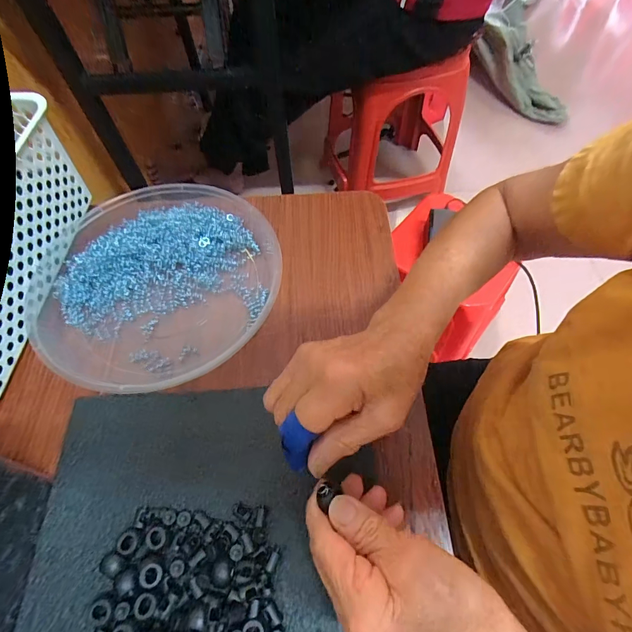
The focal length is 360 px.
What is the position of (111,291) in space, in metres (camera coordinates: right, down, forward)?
(-0.206, -0.024, 0.361)

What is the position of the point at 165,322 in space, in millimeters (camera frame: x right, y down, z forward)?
(-148, 7, 351)

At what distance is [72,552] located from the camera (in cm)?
25.4

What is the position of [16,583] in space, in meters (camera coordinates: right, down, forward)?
(-0.204, 0.182, 0.244)

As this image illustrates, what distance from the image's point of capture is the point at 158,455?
0.288m

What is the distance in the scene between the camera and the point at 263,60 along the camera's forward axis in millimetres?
737

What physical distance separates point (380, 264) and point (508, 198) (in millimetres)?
132

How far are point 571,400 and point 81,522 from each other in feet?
1.175

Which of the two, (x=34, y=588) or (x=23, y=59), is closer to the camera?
(x=34, y=588)

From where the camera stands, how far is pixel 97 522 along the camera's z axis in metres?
0.263

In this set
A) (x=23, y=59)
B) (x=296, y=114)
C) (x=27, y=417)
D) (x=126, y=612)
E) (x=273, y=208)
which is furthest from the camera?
(x=296, y=114)

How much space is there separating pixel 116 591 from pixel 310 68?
84.1 centimetres

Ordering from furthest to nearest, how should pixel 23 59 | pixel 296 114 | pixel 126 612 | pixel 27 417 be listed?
pixel 296 114, pixel 23 59, pixel 27 417, pixel 126 612

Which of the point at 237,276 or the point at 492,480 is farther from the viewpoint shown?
the point at 237,276

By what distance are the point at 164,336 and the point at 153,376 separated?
0.131ft

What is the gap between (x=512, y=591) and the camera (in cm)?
27.0

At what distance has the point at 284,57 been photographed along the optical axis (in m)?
0.716

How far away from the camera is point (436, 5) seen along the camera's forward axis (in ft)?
2.187

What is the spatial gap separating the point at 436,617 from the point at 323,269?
0.957ft

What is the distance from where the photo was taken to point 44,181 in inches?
13.92

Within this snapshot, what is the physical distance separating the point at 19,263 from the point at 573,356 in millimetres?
461

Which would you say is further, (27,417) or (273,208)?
(273,208)

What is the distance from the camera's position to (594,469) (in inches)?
8.77
